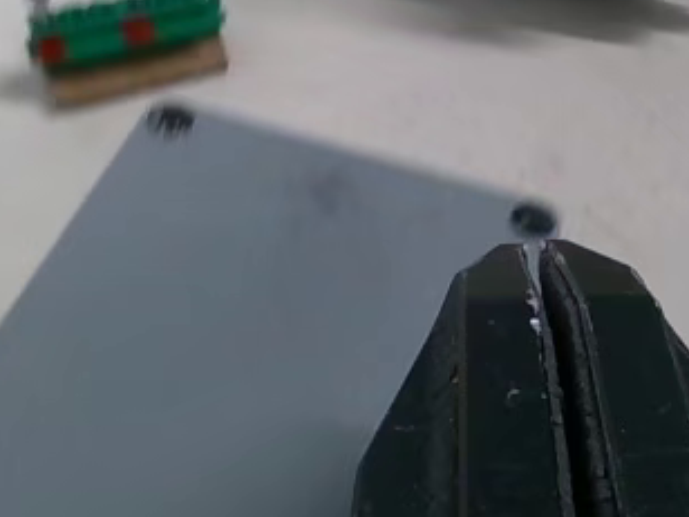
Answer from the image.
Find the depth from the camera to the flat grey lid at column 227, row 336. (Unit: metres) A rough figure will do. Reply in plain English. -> The distance from the camera to the flat grey lid at column 227, row 336 is 0.13 m.
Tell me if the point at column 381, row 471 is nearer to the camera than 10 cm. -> Yes.
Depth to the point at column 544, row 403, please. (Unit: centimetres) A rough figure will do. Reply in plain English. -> The camera sees the point at column 544, row 403 at a depth of 7 cm.
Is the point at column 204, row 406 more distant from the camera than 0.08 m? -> Yes.
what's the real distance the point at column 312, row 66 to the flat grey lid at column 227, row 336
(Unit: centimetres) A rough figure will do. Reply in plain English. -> The point at column 312, row 66 and the flat grey lid at column 227, row 336 are 13 cm apart.
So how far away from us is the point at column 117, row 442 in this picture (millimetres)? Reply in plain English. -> From the lens, the point at column 117, row 442 is about 117 mm away.
